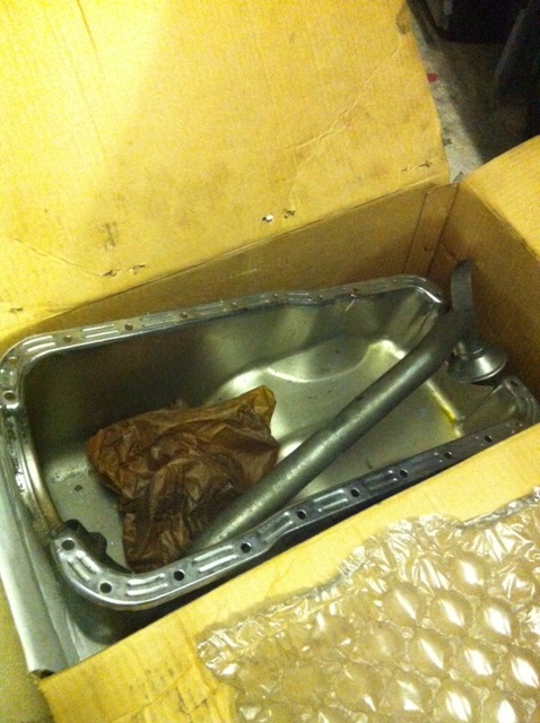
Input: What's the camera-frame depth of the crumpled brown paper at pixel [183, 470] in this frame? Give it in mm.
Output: 835mm.
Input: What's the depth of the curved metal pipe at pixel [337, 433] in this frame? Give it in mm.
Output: 835mm.
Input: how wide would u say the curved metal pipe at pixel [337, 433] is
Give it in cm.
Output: 2.8cm.
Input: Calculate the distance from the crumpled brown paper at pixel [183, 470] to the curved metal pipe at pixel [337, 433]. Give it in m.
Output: 0.145m.
